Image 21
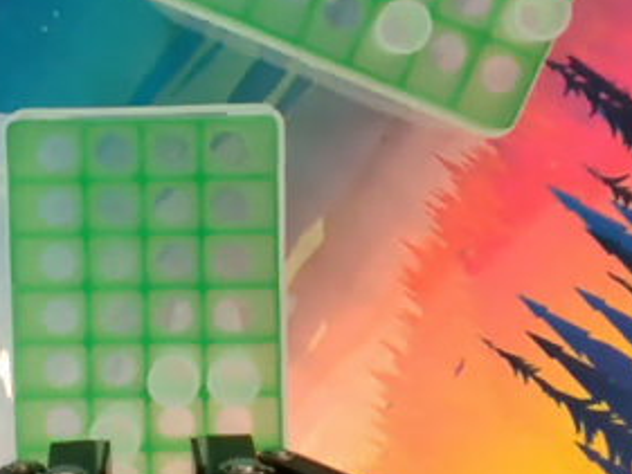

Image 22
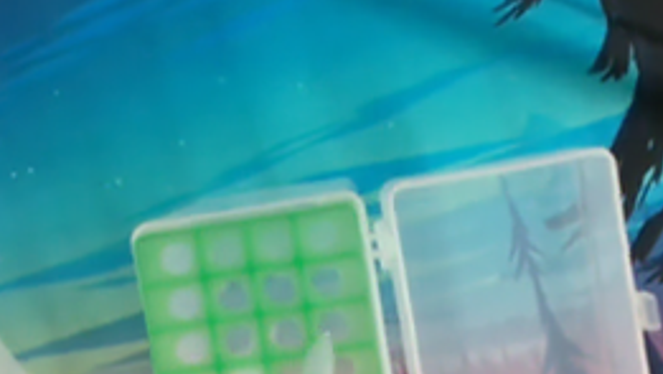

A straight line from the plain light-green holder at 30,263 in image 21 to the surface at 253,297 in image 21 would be 7.0 centimetres long.
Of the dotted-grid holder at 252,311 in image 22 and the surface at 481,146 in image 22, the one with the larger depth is the surface at 481,146 in image 22.
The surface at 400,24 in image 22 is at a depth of 54.3 centimetres.
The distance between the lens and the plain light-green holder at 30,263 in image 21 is 30.6 centimetres.
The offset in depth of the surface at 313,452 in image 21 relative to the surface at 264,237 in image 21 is 14.6 centimetres.
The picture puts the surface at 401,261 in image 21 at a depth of 45.4 centimetres.
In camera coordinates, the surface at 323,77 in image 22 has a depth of 54.8 centimetres.
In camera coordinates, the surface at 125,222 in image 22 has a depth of 55.8 centimetres.
